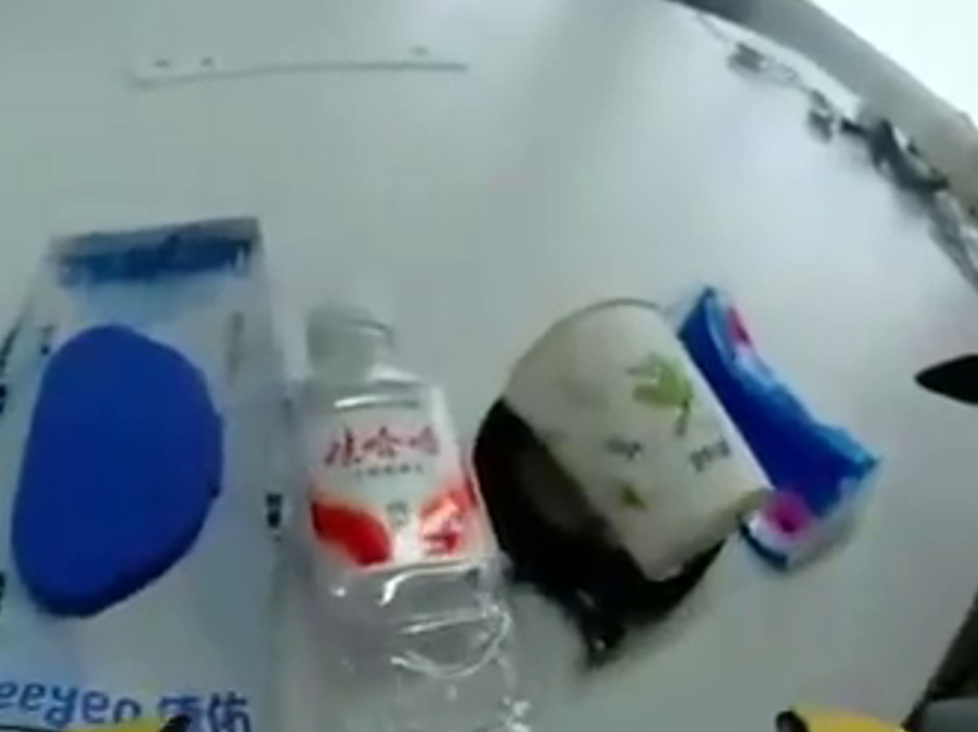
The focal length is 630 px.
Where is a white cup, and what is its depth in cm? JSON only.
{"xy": [611, 392], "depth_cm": 19.5}
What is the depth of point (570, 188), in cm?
39.3
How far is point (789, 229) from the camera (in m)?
0.49
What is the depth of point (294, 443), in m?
0.21
